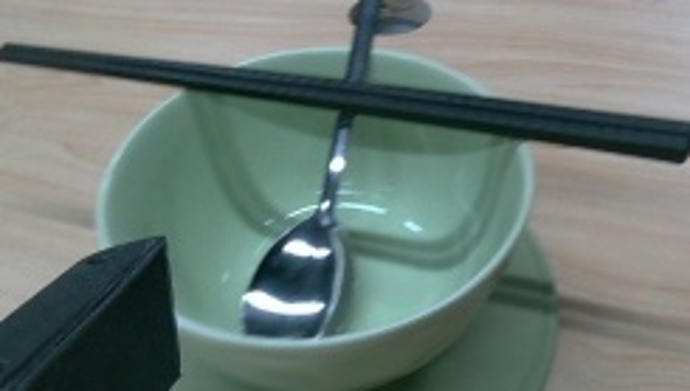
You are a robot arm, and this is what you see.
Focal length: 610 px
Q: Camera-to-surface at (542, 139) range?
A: Roughly 17.0 cm.
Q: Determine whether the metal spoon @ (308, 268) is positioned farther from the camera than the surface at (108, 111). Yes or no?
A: No.
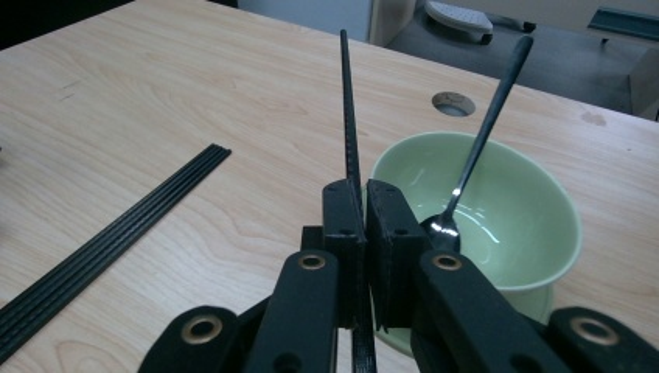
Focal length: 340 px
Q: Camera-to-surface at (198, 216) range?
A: Roughly 27.1 cm.
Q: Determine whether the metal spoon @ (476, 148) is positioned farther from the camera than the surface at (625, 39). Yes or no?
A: No.
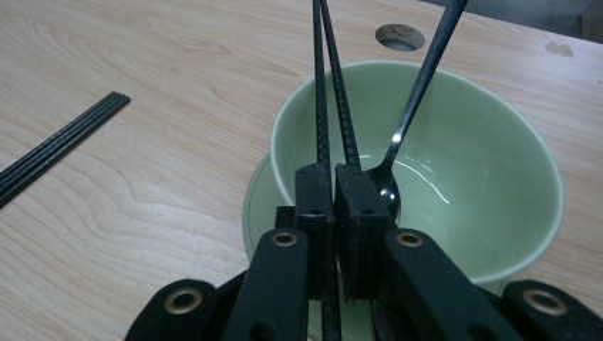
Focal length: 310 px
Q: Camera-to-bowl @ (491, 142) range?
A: Roughly 15.6 cm.
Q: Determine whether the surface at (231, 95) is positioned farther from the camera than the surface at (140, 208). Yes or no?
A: Yes.
